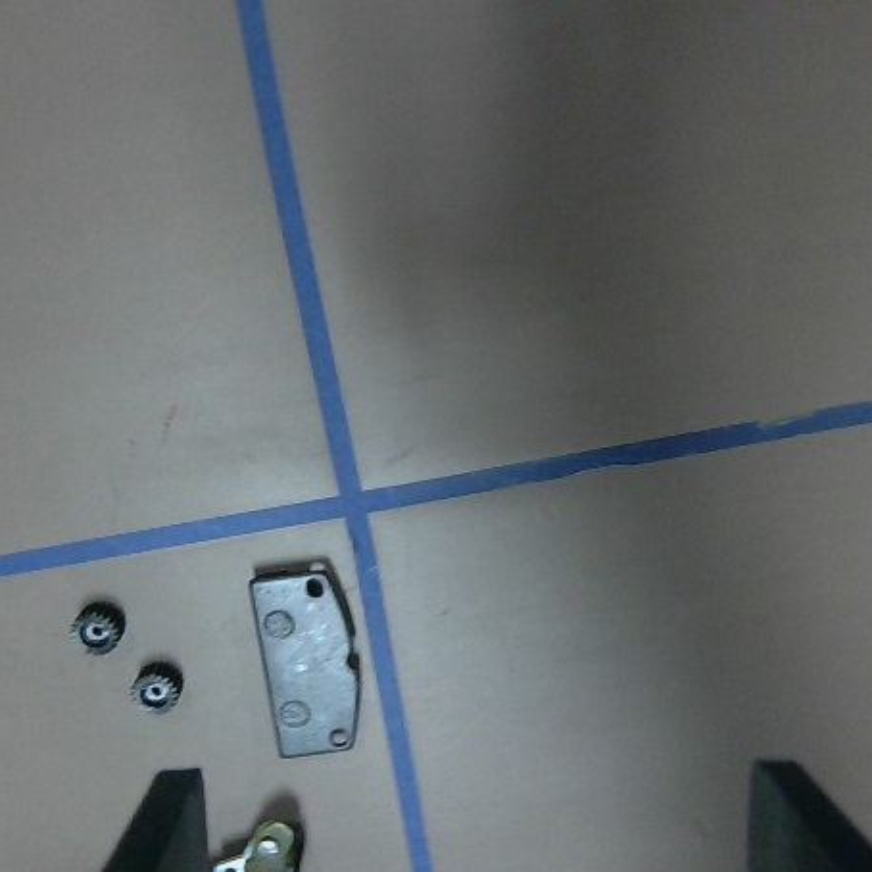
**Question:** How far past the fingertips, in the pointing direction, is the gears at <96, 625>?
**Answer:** About 23.3 cm

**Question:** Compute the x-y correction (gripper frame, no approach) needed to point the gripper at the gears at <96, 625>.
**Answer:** 15.1 cm to the left; 4.1 cm down

